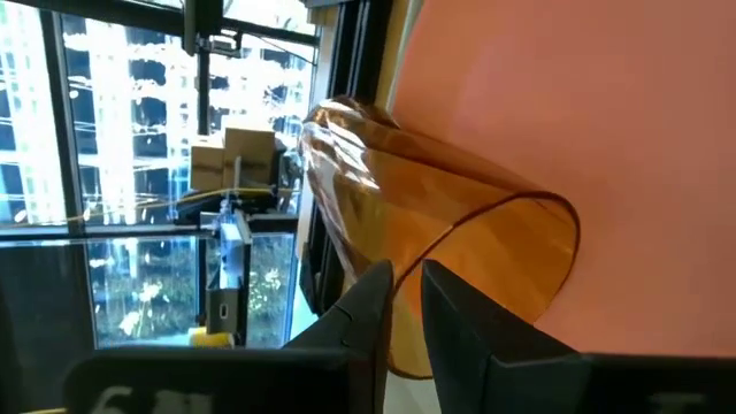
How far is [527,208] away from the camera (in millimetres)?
157

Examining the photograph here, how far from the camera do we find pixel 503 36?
181mm

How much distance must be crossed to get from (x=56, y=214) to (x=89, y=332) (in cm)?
90.3

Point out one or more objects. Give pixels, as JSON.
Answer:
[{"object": "cup", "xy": [460, 253]}]

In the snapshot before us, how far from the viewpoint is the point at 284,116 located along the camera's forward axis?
2781 mm

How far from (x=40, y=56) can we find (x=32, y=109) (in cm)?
30.9

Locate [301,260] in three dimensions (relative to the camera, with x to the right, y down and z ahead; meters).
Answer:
(-0.086, 0.061, 0.464)

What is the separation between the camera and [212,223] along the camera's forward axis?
6.356 ft

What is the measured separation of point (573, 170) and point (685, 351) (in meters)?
0.073

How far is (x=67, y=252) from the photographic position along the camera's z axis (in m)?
2.464

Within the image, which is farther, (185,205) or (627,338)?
(185,205)

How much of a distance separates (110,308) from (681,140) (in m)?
3.407

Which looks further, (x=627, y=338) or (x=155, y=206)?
(x=155, y=206)

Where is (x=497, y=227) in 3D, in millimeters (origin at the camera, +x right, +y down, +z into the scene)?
(54, 7, 161)

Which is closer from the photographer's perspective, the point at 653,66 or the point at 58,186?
the point at 653,66

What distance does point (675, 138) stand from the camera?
0.121 metres

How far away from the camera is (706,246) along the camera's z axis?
11.4 centimetres

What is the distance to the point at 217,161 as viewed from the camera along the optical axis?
227.5 centimetres
